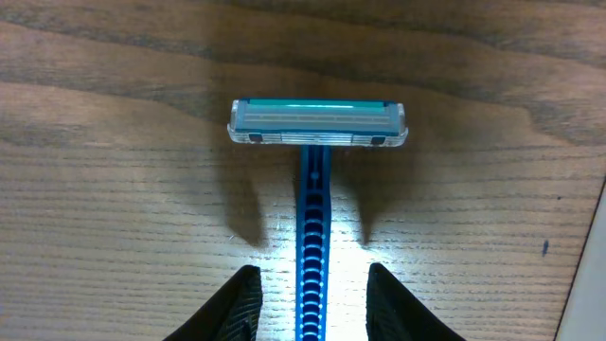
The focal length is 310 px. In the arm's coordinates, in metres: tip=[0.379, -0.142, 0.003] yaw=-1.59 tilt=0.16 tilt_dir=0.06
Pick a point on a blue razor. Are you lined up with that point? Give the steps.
Blue razor: at (312, 123)
Going straight down, the gripper lands at: (303, 269)
Gap right in the image ≈ 0.003 m
Gap up in the image ≈ 0.049 m
Image right, in the arm's axes = (cos(yaw), sin(yaw)) = (cos(-1.59), sin(-1.59)) = (-0.019, -1.000)
Image up, in the arm's axes = (-sin(yaw), cos(yaw)) = (1.000, -0.019)
Move = gap right * image right + gap up * image up = 0.003 * (-0.019, -1.000) + 0.049 * (1.000, -0.019) = (0.049, -0.004) m
New position = tip + move = (0.379, -0.142) + (0.049, -0.004) = (0.428, -0.146) m
Distance to move = sqrt(0.049^2 + (-0.004)^2) = 0.049 m
Lined up (within 0.02 m)? 0.049 >= 0.02, so no
